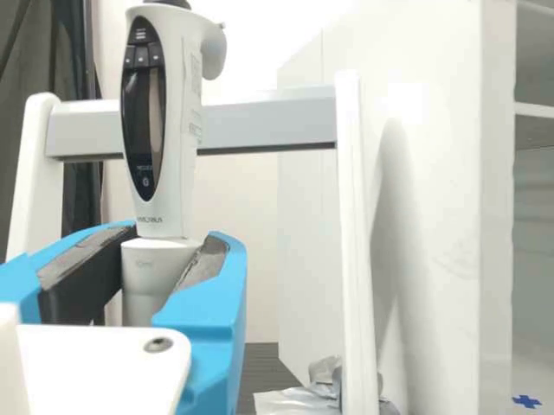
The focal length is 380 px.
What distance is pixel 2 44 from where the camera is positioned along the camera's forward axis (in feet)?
3.45

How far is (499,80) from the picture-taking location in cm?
24.9

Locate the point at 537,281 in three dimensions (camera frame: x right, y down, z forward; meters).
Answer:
(0.338, 0.098, 0.503)

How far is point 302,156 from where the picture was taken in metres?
0.49

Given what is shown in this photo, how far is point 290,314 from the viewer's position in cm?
53.5

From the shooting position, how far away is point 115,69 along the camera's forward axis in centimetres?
118.6

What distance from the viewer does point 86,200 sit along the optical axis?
1113mm

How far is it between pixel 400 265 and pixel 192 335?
273mm

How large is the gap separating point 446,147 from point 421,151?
0.02 meters

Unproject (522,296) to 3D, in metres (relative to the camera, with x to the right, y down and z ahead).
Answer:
(0.329, 0.122, 0.520)

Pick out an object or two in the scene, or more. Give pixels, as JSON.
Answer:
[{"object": "white pipette", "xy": [183, 130]}]

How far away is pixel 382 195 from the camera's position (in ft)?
1.12

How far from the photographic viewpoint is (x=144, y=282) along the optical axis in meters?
0.12

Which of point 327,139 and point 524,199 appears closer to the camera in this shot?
point 327,139

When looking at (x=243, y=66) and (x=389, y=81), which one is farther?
(x=243, y=66)

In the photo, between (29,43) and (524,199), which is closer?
(524,199)

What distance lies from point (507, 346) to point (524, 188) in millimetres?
332

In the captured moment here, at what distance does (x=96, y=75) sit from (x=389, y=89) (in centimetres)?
111.7
